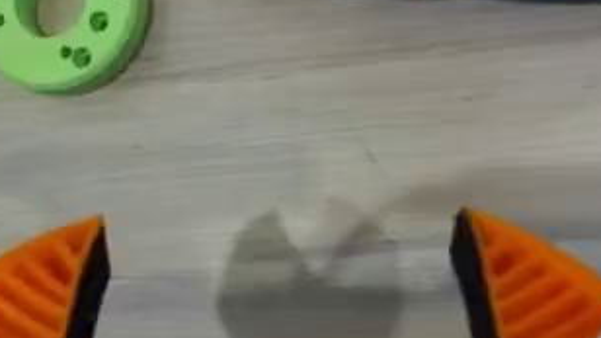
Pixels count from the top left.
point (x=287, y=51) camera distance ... 35.0 centimetres
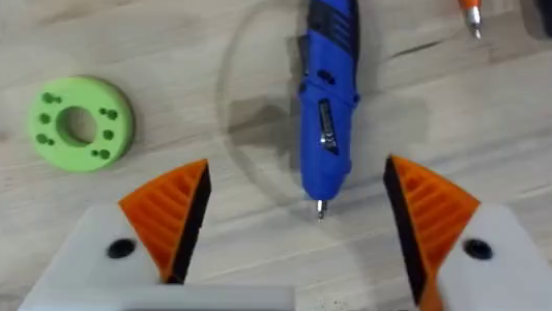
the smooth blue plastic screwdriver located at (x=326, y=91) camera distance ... 32.6 centimetres
